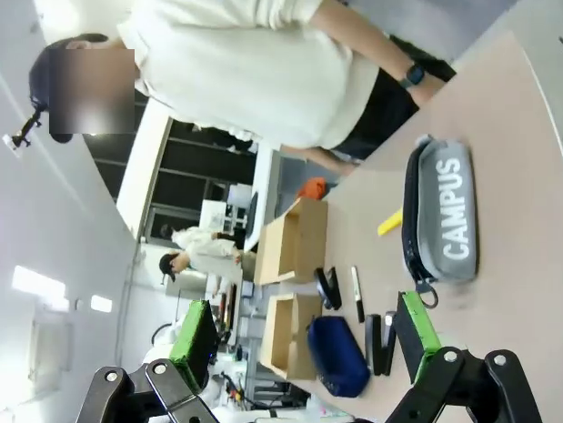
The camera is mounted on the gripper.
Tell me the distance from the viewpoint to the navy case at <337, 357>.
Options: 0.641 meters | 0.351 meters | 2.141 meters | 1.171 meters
0.641 meters
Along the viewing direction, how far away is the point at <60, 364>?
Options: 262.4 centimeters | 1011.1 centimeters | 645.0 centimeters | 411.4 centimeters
262.4 centimeters
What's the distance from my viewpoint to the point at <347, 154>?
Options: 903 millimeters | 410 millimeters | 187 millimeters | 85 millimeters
903 millimeters
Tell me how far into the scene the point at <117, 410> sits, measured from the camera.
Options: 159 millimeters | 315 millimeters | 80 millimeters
80 millimeters
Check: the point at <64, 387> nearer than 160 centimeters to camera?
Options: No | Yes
No
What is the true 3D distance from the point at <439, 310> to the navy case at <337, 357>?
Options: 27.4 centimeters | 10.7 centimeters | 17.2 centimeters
27.4 centimeters
